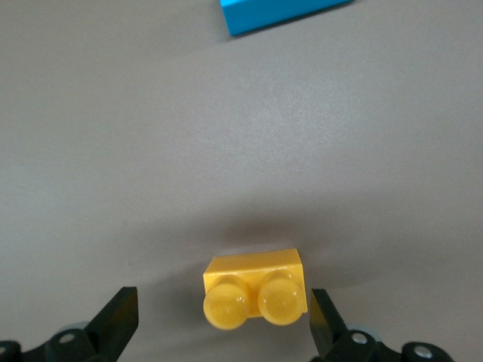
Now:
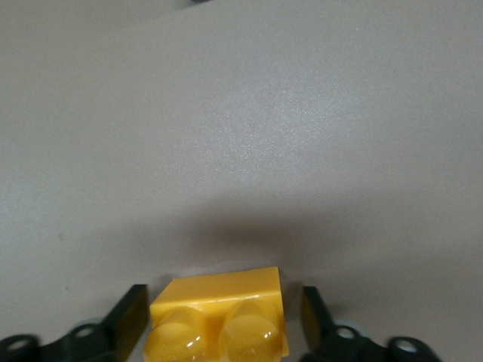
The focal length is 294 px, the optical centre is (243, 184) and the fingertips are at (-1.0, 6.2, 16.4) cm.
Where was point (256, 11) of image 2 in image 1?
[283, 45]
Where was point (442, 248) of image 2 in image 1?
[427, 235]
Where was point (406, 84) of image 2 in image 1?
[401, 105]
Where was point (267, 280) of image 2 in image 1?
[290, 257]
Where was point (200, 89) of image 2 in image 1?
[237, 107]
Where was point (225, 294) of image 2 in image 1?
[259, 266]
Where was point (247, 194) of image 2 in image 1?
[273, 191]
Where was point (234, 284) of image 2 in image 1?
[264, 260]
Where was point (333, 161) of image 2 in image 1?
[342, 165]
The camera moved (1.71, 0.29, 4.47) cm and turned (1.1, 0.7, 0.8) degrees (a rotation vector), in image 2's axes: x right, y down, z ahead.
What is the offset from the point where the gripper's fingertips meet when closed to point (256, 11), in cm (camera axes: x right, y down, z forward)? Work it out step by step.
Match in image 1: (283, 45)
Lens distortion: small
With the camera's turn undone = (283, 45) rotated by (-1.1, -0.7, -0.8) degrees = (277, 52)
Parallax in y = 52 − 11 = 41 px
Pixels from centre = 52 − 184 = -132 px
Depth = (focal length × move down − pixels from centre × move ahead) / parallax = (294 × 0.29 − (-132) × 4.47) / 41 = (85.26 − (-590.04)) / 41 = 675.3 / 41 = 16.5 cm
Right of the camera = (x − centre x) × depth / focal length = (256 − 243) × 16.5 / 294 = 0.7 cm
Down from the camera = (y − centre y) × depth / focal length = (11 − 184) × 16.5 / 294 = -9.7 cm
Offset = (right, down, depth) − fingertips = (0.7, -9.7, 16.5) − (-1.0, 6.2, 16.4) = (1.7, -15.9, 0.1) cm
Would closing now pinch that exact spot? no
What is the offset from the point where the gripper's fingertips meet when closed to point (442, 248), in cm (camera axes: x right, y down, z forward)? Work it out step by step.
Match in image 1: (427, 235)
Lens distortion: small
With the camera's turn undone = (427, 235) rotated by (-1.1, -0.7, -0.8) degrees = (423, 238)
Parallax in x = 423 − 442 = -19 px
Pixels from centre = 423 − 243 = 180 px
Depth = (focal length × move right − pixels from centre × move ahead) / parallax = (294 × 1.71 − 180 × 4.47) / (-19) = (502.74 − 804.6) / (-19) = -301.86 / (-19) = 15.9 cm
Right of the camera = (x − centre x) × depth / focal length = (442 − 243) × 15.9 / 294 = 10.8 cm
Down from the camera = (y − centre y) × depth / focal length = (248 − 184) × 15.9 / 294 = 3.5 cm
Offset = (right, down, depth) − fingertips = (10.8, 3.5, 15.9) − (-1.0, 6.2, 16.4) = (11.8, -2.7, -0.5) cm
Would closing now pinch that exact spot? no
